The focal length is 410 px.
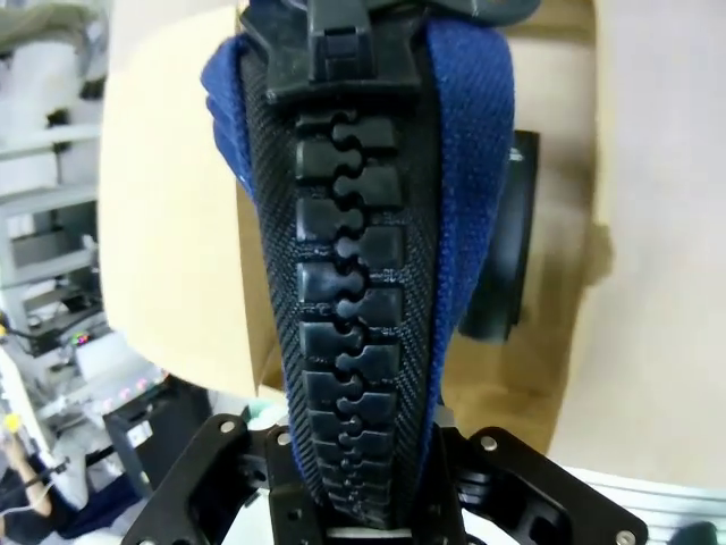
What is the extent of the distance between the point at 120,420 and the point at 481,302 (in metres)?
1.865

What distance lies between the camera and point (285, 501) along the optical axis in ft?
0.264

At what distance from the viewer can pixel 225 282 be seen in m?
0.238

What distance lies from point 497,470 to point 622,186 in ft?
0.625

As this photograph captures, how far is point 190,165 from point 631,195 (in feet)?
0.859

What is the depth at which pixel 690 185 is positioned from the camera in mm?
181

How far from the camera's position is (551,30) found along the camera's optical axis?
0.191 meters

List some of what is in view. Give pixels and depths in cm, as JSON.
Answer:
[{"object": "black zip", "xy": [357, 295], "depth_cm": 6.1}]

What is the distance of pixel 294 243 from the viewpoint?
0.059 m

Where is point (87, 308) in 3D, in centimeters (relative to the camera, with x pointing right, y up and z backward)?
(-132.0, -12.2, -167.8)

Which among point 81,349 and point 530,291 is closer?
point 530,291

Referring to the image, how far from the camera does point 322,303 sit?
6.1cm

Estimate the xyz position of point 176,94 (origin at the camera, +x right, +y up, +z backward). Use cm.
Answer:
(-11.5, 11.6, -21.9)

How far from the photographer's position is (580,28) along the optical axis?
7.20 inches

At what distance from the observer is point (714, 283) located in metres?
0.187

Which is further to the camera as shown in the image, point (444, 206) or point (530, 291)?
point (530, 291)

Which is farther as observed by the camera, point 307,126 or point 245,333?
point 245,333

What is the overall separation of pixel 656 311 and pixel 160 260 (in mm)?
329
